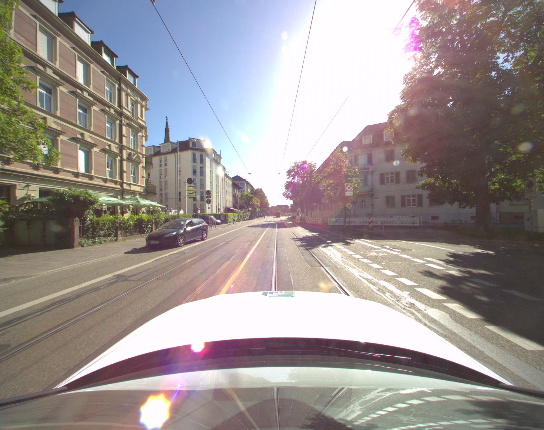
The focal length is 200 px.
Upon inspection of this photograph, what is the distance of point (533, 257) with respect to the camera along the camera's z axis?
22.1 ft

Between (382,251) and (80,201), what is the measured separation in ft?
45.5

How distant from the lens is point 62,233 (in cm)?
957

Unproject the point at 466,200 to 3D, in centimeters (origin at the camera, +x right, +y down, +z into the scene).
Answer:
(1284, -87, 1373)

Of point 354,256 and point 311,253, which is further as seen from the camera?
point 311,253

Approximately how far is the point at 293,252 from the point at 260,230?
37.8 ft

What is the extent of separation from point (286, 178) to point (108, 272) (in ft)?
133

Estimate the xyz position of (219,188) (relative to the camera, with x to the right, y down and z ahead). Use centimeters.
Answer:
(-1519, -682, 5443)

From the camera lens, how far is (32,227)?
9734 millimetres

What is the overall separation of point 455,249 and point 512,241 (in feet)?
16.2

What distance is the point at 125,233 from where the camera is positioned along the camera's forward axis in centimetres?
1390

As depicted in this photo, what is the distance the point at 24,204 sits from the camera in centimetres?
1265

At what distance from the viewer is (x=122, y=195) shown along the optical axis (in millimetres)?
20457

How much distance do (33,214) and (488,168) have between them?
24.7 metres

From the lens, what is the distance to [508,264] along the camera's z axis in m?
6.02

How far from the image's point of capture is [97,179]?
1776 centimetres

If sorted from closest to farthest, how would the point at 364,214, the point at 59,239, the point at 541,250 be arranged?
1. the point at 541,250
2. the point at 59,239
3. the point at 364,214

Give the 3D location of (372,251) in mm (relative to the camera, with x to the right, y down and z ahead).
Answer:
(3910, 1497, 8241)

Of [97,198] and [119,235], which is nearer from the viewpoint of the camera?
[97,198]

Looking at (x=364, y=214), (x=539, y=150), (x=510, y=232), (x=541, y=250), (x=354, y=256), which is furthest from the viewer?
(x=364, y=214)

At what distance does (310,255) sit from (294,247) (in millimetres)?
1979

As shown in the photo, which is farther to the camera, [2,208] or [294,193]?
[294,193]

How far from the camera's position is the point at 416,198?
27.9 metres
